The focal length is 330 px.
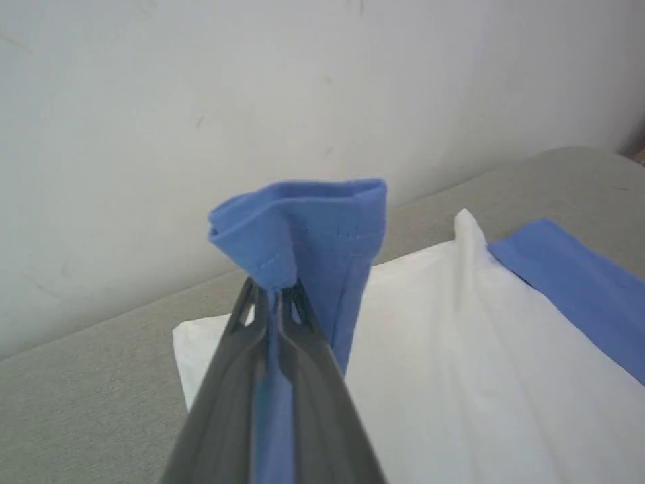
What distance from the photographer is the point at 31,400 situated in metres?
0.26

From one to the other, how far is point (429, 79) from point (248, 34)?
23.5 centimetres

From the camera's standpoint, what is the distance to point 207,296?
342 mm

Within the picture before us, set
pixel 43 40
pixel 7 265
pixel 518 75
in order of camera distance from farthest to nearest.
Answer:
pixel 518 75
pixel 7 265
pixel 43 40

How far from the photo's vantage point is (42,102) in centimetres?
24.2

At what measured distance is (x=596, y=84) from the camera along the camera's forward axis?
1.885 ft

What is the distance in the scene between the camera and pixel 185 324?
0.32m

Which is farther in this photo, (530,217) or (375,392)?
(530,217)

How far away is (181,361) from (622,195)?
0.56 m

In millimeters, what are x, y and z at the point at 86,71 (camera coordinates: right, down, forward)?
(-191, -139, 241)

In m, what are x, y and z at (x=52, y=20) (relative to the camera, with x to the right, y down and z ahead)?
(-0.193, -0.160, 0.206)

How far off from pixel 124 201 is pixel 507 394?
40.9 centimetres

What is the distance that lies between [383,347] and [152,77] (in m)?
0.31

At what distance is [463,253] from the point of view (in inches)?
14.49

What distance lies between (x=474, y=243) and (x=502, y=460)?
20.4cm

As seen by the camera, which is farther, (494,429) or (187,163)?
(187,163)

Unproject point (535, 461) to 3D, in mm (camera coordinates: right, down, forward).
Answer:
(146, 152, 241)

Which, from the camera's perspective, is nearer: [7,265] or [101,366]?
[101,366]

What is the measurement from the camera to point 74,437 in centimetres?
24.1

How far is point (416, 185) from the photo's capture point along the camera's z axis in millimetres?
567

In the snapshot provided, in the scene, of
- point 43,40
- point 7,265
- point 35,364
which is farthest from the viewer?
point 7,265

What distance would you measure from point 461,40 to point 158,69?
1.095 feet

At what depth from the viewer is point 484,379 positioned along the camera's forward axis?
28.0 cm
